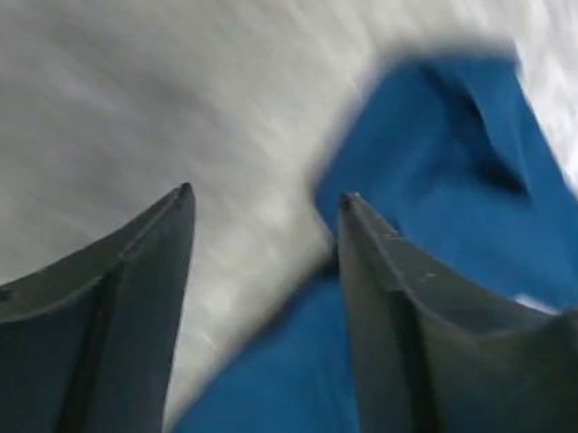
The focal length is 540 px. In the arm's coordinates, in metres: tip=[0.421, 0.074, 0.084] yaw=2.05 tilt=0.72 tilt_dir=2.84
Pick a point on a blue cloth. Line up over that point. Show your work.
Blue cloth: at (444, 149)
Where the gripper would land: (176, 123)
Error right in the picture ≈ 0.147 m
Error up in the picture ≈ -0.041 m
Picture right, in the arm's axes = (cos(yaw), sin(yaw)) = (cos(2.05), sin(2.05)) = (-0.461, 0.887)
Picture up, in the arm's axes = (-sin(yaw), cos(yaw)) = (-0.887, -0.461)
Move = error right × picture right + error up × picture up = 0.147 × (-0.461, 0.887) + (-0.041) × (-0.887, -0.461) = (-0.031, 0.149) m
New position = tip + move = (0.421, 0.074) + (-0.031, 0.149) = (0.390, 0.223) m
Length of the move = √((-0.031)² + 0.149²) = 0.152 m
Lined up already (within 0.02 m)? 0.152 ≥ 0.02, so no
